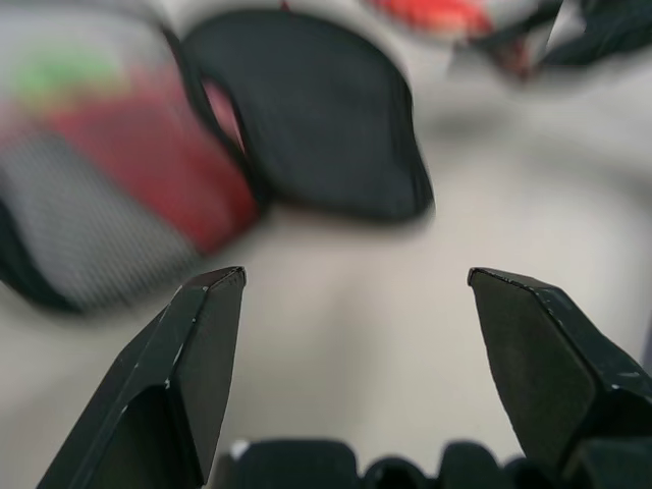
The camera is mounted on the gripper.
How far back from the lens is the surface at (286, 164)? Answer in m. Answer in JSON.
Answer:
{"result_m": 0.216}
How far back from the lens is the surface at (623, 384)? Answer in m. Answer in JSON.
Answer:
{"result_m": 0.058}
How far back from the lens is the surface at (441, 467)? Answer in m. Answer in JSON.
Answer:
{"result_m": 0.058}
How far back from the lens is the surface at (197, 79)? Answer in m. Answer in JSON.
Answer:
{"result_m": 0.233}
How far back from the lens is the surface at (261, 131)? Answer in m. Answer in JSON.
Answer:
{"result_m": 0.227}
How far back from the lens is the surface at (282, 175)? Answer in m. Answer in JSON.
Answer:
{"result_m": 0.210}
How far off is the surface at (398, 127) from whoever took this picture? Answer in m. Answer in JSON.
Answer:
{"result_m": 0.265}
